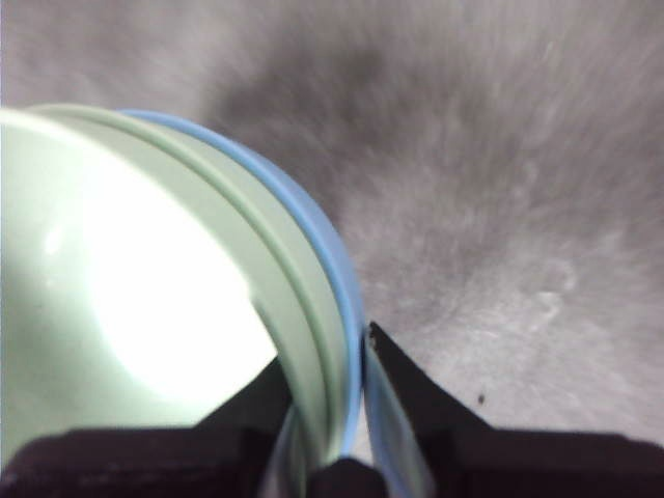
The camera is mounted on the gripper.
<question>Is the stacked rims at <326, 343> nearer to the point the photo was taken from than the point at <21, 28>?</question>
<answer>Yep.</answer>
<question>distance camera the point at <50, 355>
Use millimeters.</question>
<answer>155 mm.</answer>
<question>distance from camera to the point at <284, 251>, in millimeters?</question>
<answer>96 mm.</answer>
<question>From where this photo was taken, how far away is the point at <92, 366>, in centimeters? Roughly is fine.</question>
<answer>16 cm.</answer>
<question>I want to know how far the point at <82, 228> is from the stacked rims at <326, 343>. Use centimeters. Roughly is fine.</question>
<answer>10 cm.</answer>
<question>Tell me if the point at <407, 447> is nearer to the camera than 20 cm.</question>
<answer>Yep.</answer>
